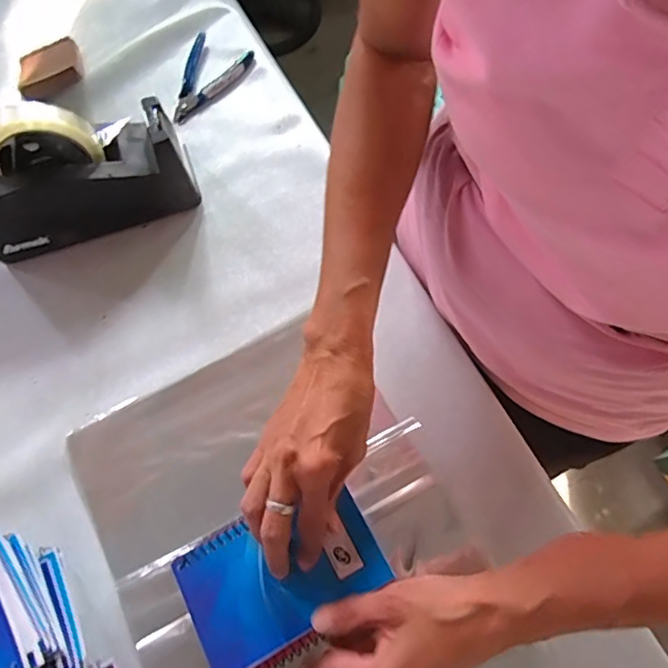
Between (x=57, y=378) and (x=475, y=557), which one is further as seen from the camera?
(x=57, y=378)

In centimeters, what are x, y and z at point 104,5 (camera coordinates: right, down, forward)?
(-27.7, -39.7, 63.7)

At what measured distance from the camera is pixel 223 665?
0.349 meters

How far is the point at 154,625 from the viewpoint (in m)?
0.408

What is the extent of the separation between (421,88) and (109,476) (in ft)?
1.238

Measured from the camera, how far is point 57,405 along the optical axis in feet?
1.544

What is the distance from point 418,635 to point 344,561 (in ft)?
0.247

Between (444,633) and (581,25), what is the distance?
29.6 cm

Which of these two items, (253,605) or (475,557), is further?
(475,557)

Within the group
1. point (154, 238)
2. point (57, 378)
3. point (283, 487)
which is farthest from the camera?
point (154, 238)

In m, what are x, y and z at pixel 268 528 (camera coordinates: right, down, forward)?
(-0.040, 0.119, 0.331)

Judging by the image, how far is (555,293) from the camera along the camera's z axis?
34.4 centimetres

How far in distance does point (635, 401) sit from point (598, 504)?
96.6cm

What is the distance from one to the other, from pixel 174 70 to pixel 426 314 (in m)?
0.403

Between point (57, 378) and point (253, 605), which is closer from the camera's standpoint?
point (253, 605)

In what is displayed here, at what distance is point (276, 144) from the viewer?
569mm

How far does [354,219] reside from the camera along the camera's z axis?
14.15 inches

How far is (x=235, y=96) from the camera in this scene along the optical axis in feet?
1.970

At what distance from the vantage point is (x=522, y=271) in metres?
0.356

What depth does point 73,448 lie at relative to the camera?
45.3cm

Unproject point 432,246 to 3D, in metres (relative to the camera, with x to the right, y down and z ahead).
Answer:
(0.077, -0.069, 0.420)

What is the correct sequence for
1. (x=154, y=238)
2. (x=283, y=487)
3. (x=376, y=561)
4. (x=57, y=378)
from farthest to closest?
(x=154, y=238) → (x=57, y=378) → (x=376, y=561) → (x=283, y=487)

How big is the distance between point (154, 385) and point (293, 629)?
9.16 inches
